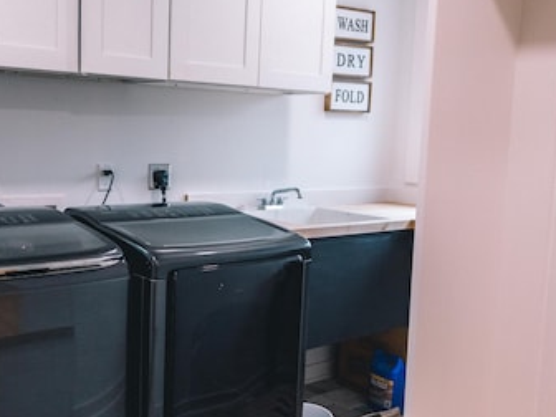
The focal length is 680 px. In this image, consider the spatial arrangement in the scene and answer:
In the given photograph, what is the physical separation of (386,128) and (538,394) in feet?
8.17

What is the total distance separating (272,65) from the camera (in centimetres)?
287

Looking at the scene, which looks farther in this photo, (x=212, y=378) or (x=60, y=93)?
(x=60, y=93)

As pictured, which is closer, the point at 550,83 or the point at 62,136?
the point at 550,83

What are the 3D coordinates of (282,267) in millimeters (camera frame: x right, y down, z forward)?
(12, 197, 2266)

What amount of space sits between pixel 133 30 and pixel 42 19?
13.4 inches

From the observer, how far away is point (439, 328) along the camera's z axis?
1.48 meters

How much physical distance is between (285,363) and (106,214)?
31.5 inches

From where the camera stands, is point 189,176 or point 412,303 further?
point 189,176

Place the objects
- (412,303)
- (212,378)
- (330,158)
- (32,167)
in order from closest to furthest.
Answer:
(412,303) → (212,378) → (32,167) → (330,158)

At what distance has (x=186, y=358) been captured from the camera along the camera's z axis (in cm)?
204

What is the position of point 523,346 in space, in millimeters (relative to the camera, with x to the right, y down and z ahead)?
(562, 318, 1590)

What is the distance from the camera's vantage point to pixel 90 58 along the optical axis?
2.30 metres

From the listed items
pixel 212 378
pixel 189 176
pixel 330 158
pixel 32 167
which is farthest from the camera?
pixel 330 158

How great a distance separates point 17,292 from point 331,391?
2192 mm

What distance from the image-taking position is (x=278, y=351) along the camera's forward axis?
2.29 metres

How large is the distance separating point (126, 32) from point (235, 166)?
0.96 meters

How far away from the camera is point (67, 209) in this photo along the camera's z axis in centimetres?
241

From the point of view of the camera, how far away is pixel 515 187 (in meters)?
1.58

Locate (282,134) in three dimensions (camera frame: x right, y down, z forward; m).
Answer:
(0.02, -0.36, 3.37)

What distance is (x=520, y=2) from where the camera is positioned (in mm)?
1553

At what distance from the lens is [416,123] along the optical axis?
3.82 metres

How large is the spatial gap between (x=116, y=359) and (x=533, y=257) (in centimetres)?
115
